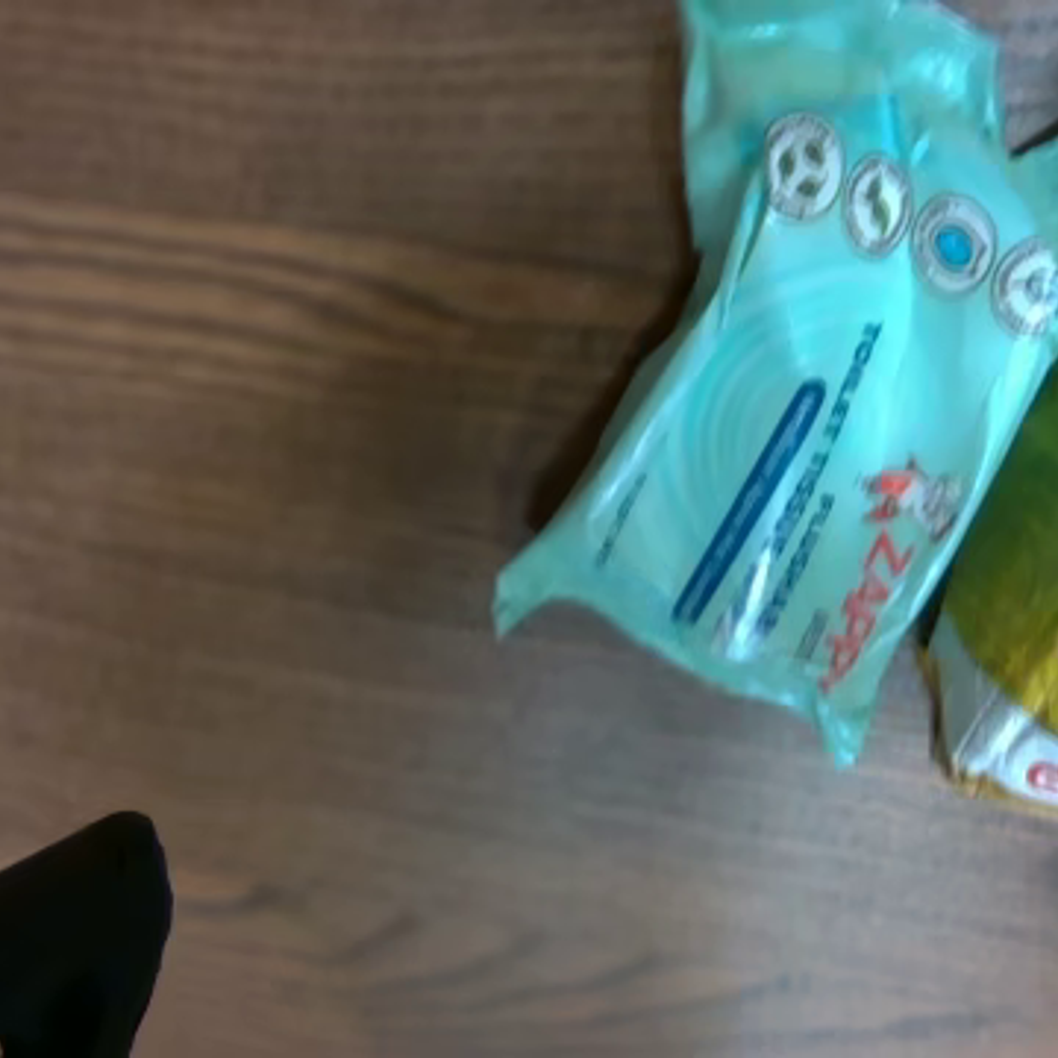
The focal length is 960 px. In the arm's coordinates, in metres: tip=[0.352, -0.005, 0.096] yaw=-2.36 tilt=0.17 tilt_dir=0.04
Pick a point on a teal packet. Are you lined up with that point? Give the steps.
Teal packet: pixel (753, 530)
Spot straight below the gripper: (701, 585)
Gap right in the image ~ 0.009 m
Gap up in the image ~ 0.011 m
Image right, in the arm's axes = (cos(yaw), sin(yaw)) = (cos(-2.36), sin(-2.36)) = (-0.710, -0.704)
Image up, in the arm's axes = (-sin(yaw), cos(yaw)) = (0.704, -0.710)
Move = gap right * image right + gap up * image up = 0.009 * (-0.710, -0.704) + 0.011 * (0.704, -0.710) = (0.001, -0.014) m
New position = tip + move = (0.352, -0.005) + (0.001, -0.014) = (0.353, -0.019) m
Length of the move = sqrt(0.001**2 + (-0.014)**2) = 0.014 m
Lined up (within 0.02 m)? 0.014 < 0.02, so yes
